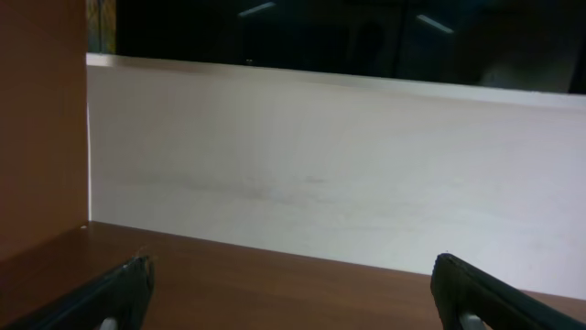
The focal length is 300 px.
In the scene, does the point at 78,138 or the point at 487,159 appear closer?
the point at 487,159

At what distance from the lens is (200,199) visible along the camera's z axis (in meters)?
0.661

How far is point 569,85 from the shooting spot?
61.6cm

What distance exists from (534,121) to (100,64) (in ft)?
2.882

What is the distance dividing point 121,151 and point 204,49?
1.005 feet

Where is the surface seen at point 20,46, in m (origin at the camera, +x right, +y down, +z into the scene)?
(-0.472, -0.207, 0.509)

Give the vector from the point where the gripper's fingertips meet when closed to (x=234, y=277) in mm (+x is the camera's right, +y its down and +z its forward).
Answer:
(-109, 171, 451)

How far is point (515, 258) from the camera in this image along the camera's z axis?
0.593 m

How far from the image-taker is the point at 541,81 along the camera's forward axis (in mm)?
621

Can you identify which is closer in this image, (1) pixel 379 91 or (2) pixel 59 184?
(1) pixel 379 91

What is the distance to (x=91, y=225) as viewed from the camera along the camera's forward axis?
26.94 inches

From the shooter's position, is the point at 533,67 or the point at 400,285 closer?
the point at 400,285

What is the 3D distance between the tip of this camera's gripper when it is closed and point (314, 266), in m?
0.547

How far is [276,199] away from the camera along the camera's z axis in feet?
2.096

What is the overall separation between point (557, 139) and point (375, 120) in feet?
1.083

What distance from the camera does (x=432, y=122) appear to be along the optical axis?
56.8 centimetres

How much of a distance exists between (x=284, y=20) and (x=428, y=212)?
52.0 cm

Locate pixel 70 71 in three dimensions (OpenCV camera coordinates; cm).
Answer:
(-46.2, -19.4, 60.6)

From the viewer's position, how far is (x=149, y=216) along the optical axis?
0.687 m

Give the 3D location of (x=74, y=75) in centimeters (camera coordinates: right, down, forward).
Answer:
(-46.1, -18.9, 61.6)

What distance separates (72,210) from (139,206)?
138mm

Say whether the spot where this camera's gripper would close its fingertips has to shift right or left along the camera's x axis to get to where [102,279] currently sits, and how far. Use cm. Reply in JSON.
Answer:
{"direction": "left", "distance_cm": 4.8}

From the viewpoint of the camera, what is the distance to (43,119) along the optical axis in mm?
563

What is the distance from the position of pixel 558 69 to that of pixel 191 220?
0.849 m

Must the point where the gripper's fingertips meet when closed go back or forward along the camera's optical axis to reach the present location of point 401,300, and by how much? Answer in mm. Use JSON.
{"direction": "forward", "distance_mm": 431}
